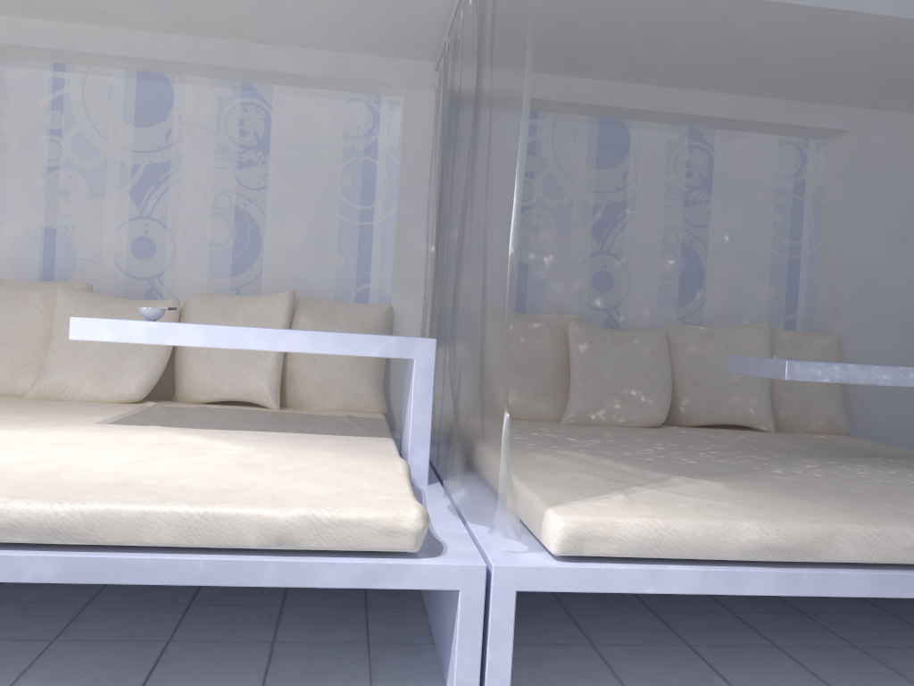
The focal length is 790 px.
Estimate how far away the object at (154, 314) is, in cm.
255.4
